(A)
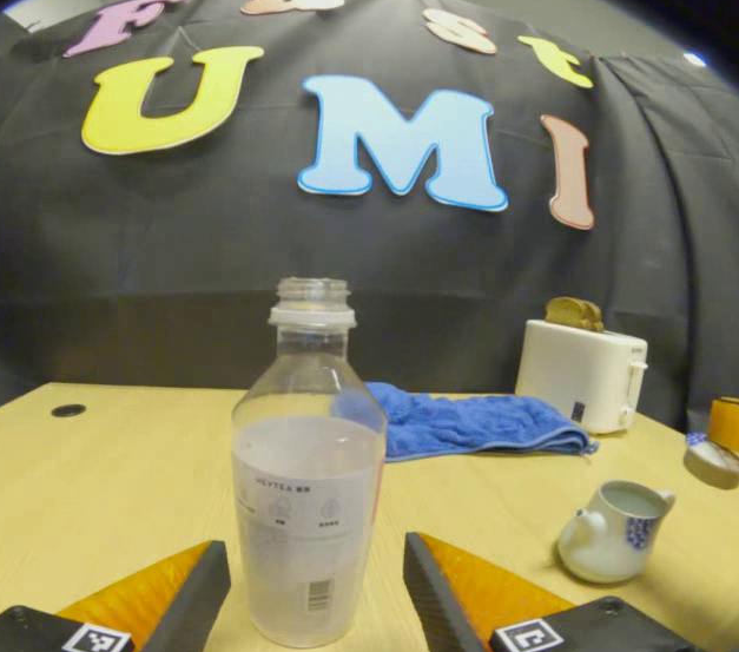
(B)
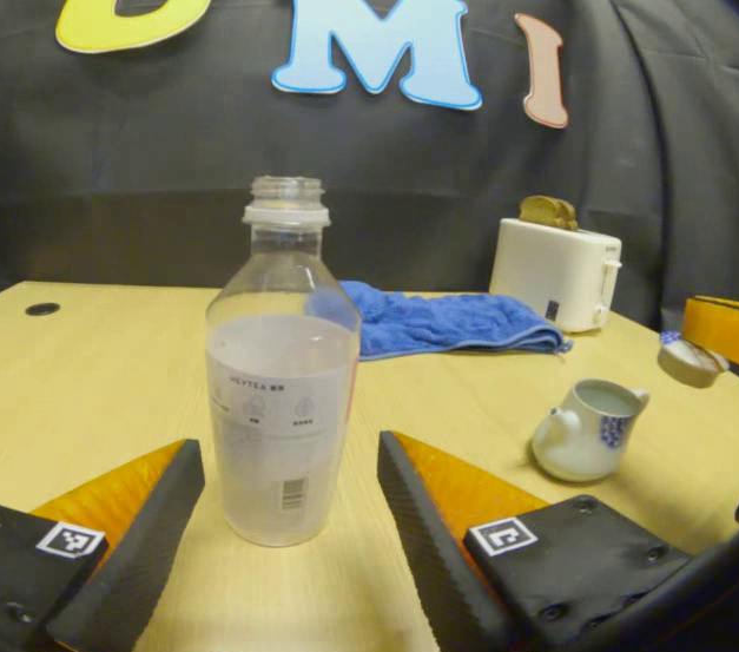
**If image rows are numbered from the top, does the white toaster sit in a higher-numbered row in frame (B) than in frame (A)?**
no

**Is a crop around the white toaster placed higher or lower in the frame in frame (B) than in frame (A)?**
higher

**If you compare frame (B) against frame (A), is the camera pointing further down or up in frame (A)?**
up

